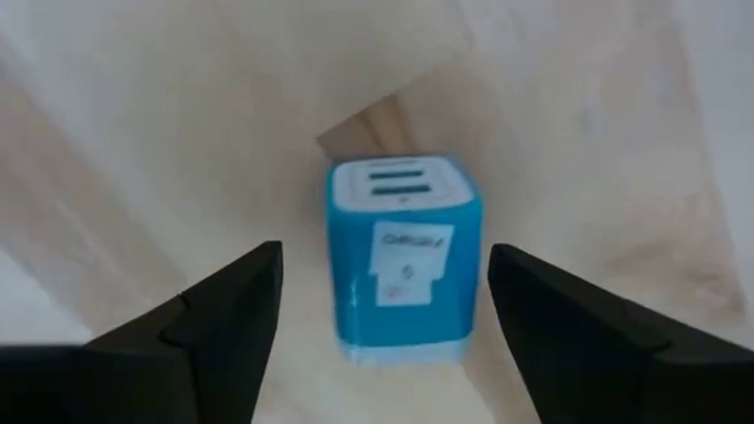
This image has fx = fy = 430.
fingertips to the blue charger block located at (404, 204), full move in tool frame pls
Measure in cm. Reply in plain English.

Should be 0.1 cm to the right, 2.3 cm up and 1.7 cm back.

